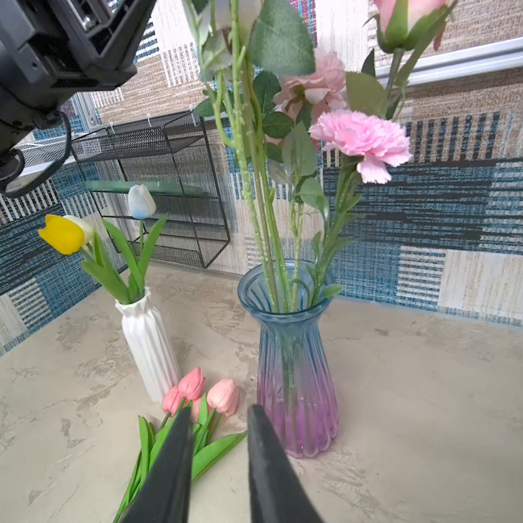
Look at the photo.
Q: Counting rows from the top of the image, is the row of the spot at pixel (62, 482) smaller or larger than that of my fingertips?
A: The row number is larger for the spot at pixel (62, 482).
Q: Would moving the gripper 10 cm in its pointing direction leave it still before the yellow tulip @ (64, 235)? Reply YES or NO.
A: YES
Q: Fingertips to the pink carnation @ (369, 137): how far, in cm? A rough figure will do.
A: The gap is 21 cm.
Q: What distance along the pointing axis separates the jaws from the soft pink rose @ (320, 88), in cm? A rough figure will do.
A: Looks like 28 cm.
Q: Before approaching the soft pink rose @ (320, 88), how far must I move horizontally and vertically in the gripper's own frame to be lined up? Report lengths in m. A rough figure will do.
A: Go 0.10 m right and 0.10 m up.
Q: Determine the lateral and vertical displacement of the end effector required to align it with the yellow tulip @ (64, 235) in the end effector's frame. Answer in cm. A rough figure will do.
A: Shift 18 cm left and 4 cm down.
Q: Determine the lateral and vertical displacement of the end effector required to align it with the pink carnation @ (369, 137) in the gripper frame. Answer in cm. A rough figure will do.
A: Move 11 cm right and 7 cm up.
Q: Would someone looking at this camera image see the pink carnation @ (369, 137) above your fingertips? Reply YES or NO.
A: YES.
